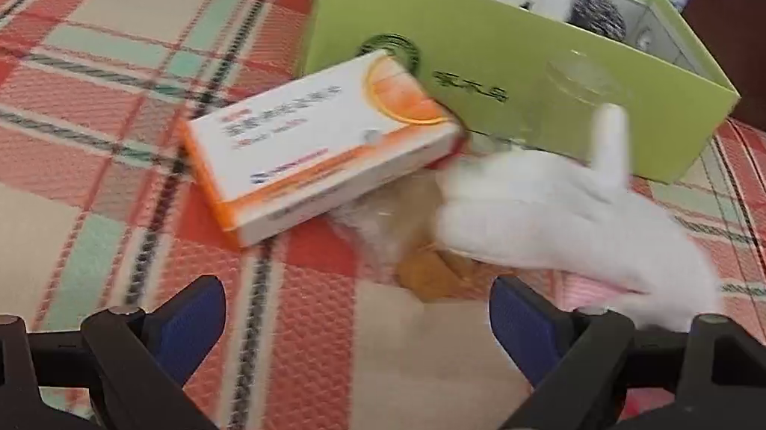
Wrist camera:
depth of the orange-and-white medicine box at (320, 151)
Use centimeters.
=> Close to 24.7cm.
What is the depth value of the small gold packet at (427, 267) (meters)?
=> Roughly 0.242m from the viewpoint.
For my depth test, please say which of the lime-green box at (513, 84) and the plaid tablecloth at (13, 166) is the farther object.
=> The lime-green box lies farther out.
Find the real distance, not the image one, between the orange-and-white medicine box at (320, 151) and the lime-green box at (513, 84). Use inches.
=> Close to 5.2in.
